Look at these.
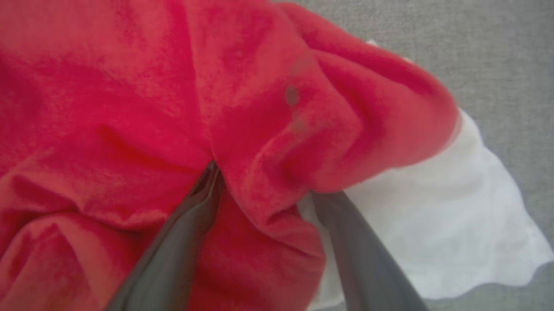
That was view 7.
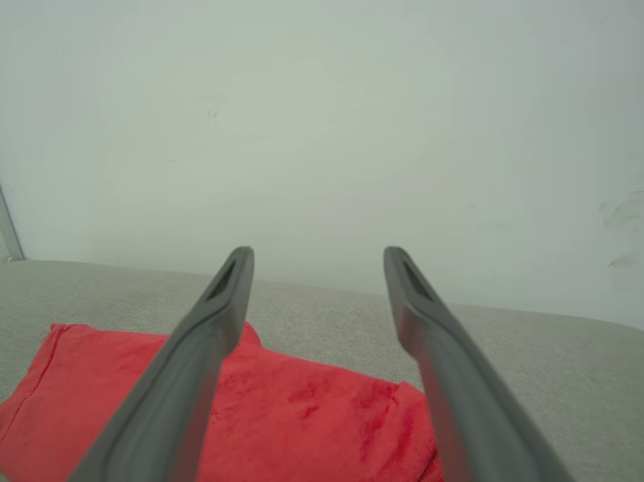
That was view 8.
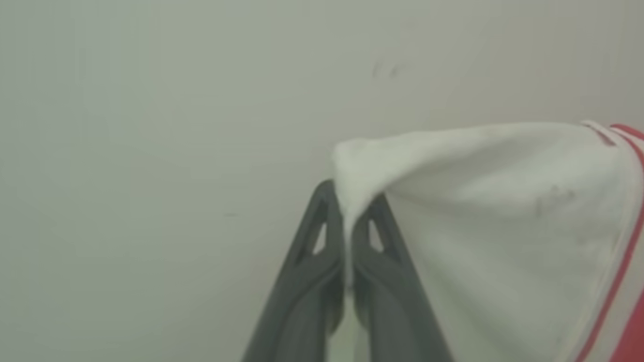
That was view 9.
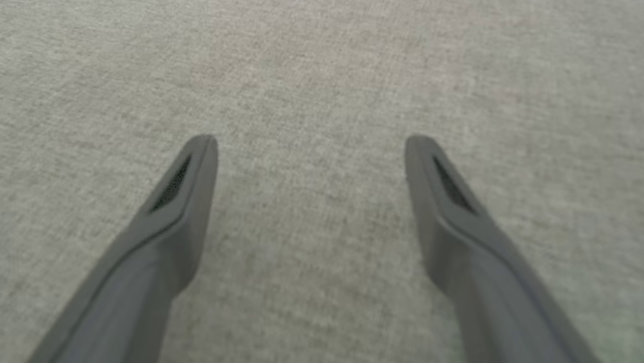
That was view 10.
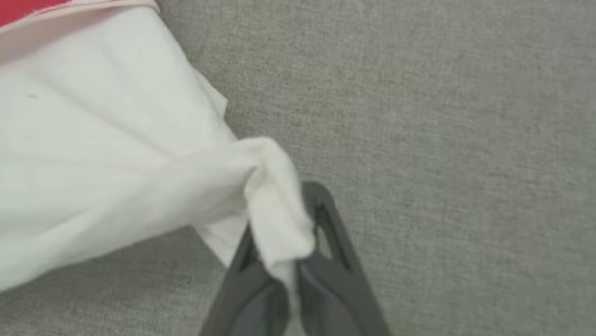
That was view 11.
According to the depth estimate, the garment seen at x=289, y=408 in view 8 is 222 mm from the camera.
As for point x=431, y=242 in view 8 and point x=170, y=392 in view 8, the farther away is point x=431, y=242 in view 8.
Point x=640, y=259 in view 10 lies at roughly 99 mm from the camera.
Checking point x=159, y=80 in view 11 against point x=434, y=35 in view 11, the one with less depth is point x=159, y=80 in view 11.
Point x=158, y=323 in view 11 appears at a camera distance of 154 mm.
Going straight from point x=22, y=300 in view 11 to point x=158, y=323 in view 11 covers 46 mm.
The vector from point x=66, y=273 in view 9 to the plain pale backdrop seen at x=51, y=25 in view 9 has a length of 170 mm.
